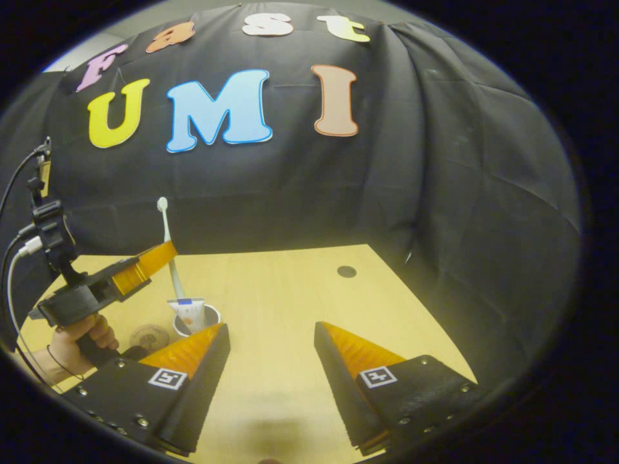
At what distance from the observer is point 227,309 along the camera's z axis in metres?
0.400

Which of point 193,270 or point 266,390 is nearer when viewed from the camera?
point 266,390

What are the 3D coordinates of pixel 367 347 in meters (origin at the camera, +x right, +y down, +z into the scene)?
(0.038, 0.077, 0.103)

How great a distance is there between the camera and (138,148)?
1.611 ft

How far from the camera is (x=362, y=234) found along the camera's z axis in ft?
2.533

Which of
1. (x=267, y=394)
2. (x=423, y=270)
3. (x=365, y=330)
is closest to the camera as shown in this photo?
(x=267, y=394)

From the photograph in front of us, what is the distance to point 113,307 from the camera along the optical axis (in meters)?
0.300

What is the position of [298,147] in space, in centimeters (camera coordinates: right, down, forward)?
(-2.7, -30.6, 61.2)

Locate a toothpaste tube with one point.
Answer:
(188, 314)

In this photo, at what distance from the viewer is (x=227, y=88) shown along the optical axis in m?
0.489

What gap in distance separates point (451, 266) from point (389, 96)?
70.6cm

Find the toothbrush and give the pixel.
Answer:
(175,280)

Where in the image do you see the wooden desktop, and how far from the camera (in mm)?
[280, 290], 483 mm

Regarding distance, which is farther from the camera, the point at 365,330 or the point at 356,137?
the point at 356,137

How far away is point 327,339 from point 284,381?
0.248m

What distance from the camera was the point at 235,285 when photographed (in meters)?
0.477

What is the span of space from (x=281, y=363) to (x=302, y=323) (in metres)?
0.112

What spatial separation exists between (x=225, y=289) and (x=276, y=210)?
0.340 m

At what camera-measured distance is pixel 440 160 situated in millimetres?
581

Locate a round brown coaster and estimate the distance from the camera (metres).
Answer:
(149, 337), 0.269 metres

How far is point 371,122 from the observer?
605 millimetres
